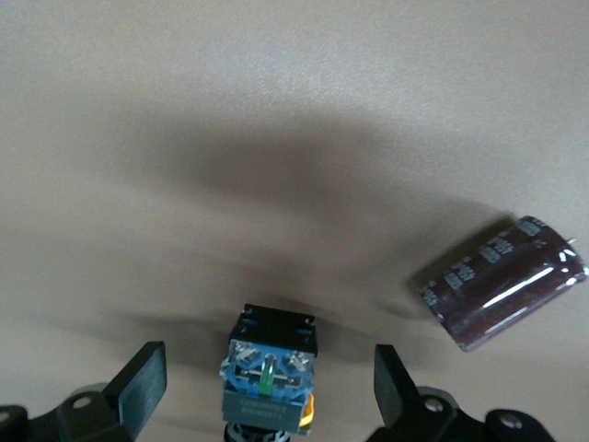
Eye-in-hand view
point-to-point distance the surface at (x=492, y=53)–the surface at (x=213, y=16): 10.2 cm
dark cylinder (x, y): (x=503, y=282)
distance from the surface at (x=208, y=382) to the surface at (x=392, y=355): 8.9 cm
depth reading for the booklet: No booklet in view
